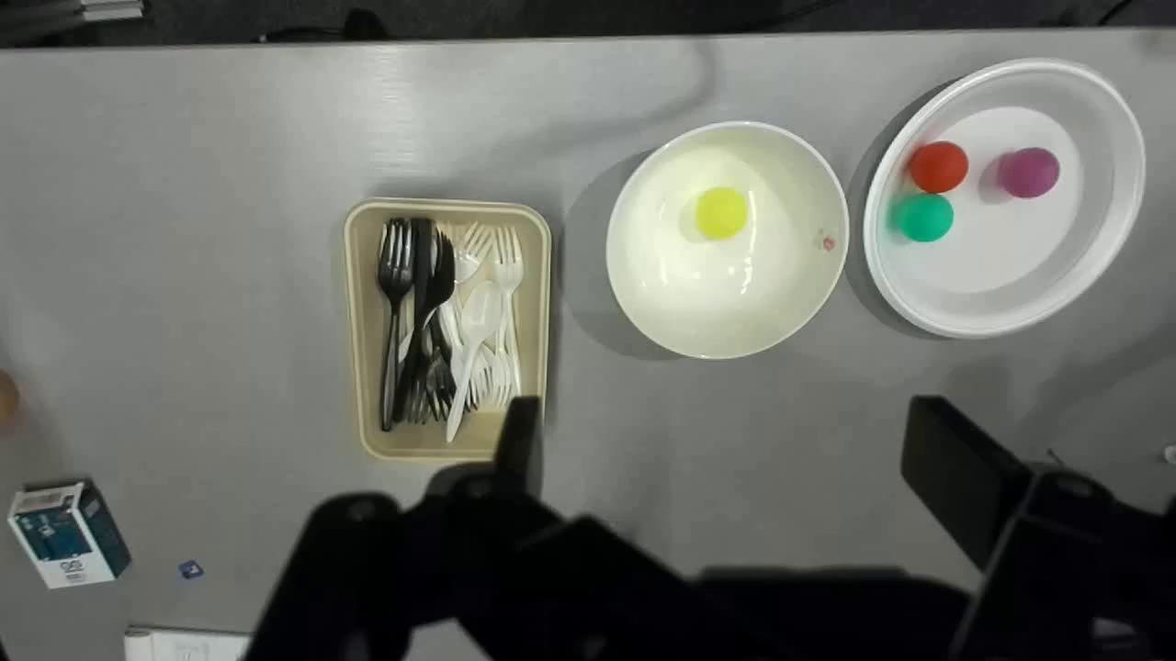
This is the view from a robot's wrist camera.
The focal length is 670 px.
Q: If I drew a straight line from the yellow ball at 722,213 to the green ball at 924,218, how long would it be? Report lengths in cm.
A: approx. 16.5 cm
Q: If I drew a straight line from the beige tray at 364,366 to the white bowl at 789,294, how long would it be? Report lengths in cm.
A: approx. 34.6 cm
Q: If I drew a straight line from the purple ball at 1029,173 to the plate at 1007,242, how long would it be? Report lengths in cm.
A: approx. 7.2 cm
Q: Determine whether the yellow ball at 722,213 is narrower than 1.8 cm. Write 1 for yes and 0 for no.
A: 0
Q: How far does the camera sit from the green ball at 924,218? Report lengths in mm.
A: approx. 537 mm
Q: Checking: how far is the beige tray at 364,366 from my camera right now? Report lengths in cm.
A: approx. 54.2 cm
